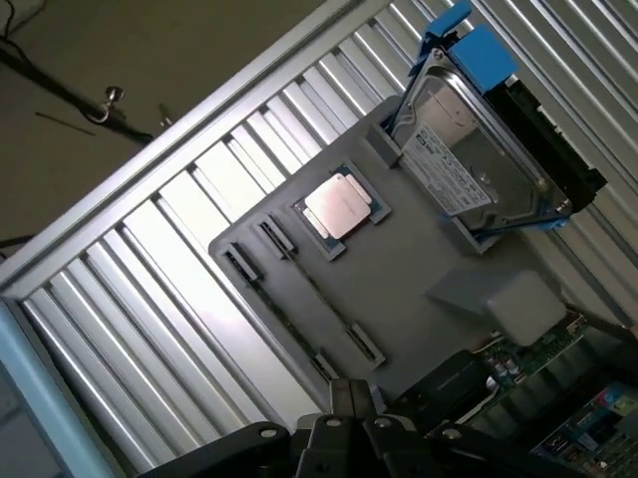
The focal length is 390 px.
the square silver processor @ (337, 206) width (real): 5.0 cm
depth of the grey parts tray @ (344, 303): 32.1 cm
